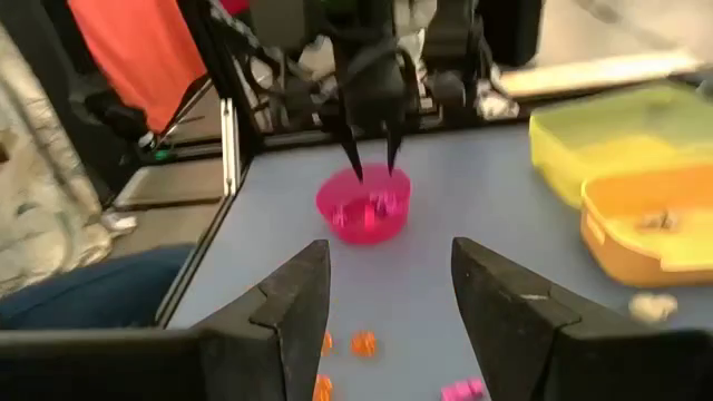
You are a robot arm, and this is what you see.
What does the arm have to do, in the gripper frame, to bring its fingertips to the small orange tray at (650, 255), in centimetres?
right by 22.7 centimetres / down by 8.8 centimetres / forward by 15.8 centimetres

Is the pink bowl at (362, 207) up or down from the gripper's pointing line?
down

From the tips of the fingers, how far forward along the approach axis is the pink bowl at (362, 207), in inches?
13.7 inches

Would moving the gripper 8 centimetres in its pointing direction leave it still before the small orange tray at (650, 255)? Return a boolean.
true

